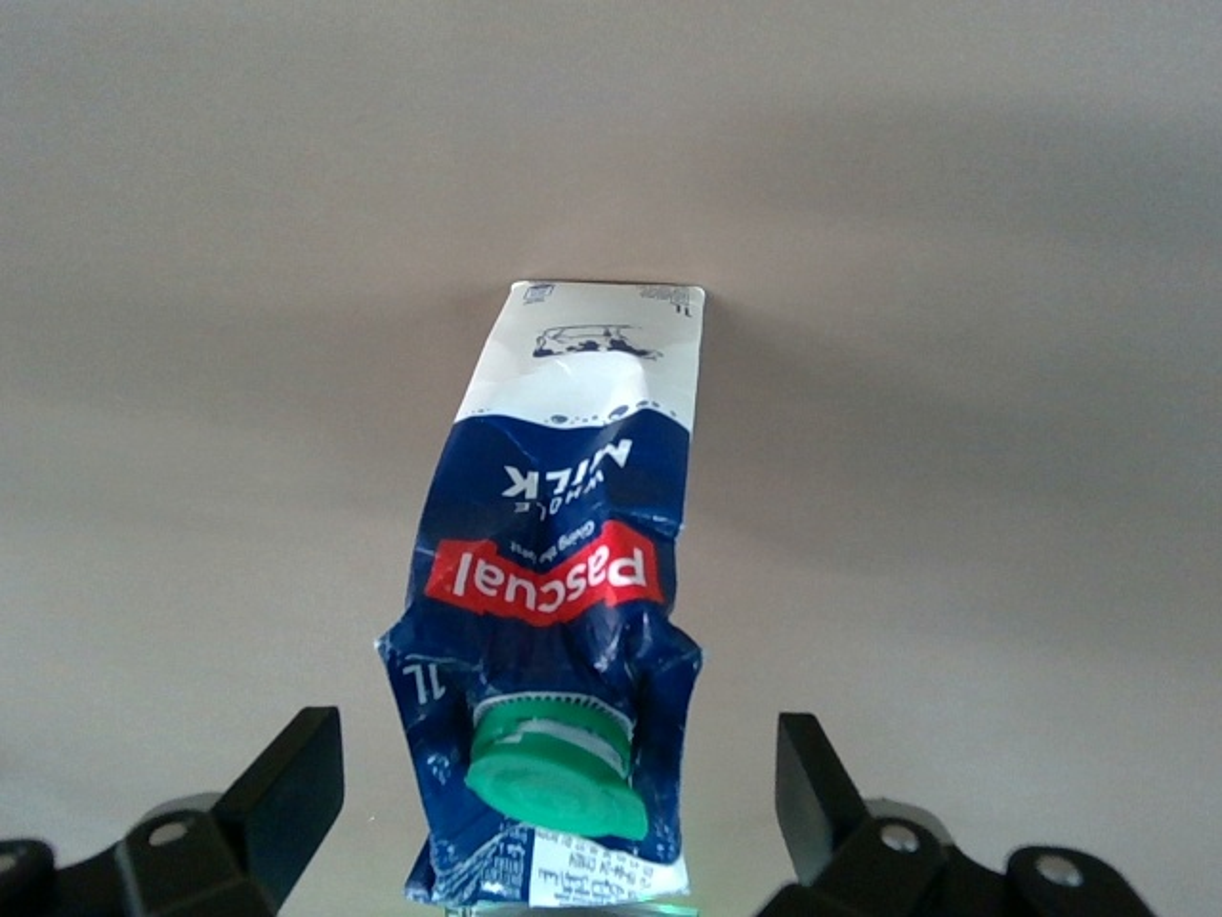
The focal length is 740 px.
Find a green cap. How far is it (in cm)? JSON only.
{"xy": [548, 753], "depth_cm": 12.6}
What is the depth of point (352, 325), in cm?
29.9
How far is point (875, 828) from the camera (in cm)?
10.8
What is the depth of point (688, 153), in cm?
25.3
